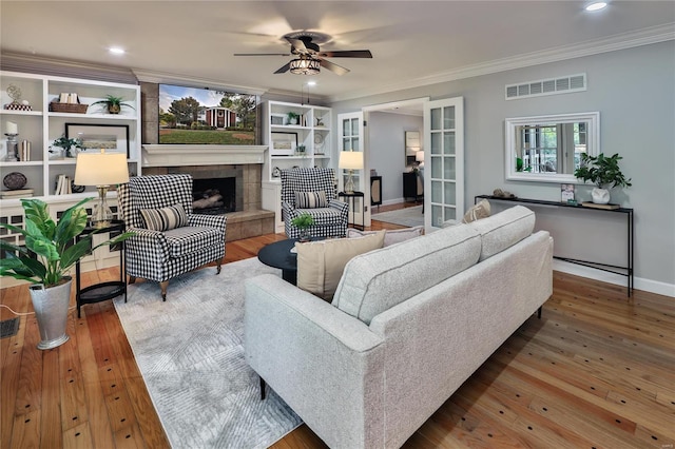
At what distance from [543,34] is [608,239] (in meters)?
2.20

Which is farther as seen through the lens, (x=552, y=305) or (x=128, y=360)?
(x=552, y=305)

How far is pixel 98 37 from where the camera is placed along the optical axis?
3.43 meters

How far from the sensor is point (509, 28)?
327 centimetres

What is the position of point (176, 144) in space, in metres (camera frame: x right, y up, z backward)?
(-2.33, 1.16, -5.15)

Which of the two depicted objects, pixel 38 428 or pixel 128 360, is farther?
pixel 128 360

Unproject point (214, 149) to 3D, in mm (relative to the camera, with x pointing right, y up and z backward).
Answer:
(-1921, 1179, -5547)

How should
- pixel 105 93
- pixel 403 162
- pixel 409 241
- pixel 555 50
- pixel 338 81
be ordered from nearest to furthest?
pixel 409 241 < pixel 555 50 < pixel 105 93 < pixel 338 81 < pixel 403 162

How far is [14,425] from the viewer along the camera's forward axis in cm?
174

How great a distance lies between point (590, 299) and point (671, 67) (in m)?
2.25

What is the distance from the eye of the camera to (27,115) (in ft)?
13.2

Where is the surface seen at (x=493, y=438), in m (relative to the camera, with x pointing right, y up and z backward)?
(0.73, -1.01, -1.66)

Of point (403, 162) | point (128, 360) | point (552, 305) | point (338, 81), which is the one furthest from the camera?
point (403, 162)

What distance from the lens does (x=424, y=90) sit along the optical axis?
17.5 ft

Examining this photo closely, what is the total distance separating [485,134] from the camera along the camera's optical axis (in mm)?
4652

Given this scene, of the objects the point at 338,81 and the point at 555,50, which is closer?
the point at 555,50

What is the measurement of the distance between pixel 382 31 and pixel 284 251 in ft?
7.29

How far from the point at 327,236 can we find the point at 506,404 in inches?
124

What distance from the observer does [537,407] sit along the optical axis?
1878 mm

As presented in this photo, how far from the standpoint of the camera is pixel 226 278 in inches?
151

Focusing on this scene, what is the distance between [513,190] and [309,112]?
3.93 metres

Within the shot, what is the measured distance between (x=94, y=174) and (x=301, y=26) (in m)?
2.20

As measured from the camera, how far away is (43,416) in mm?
1812
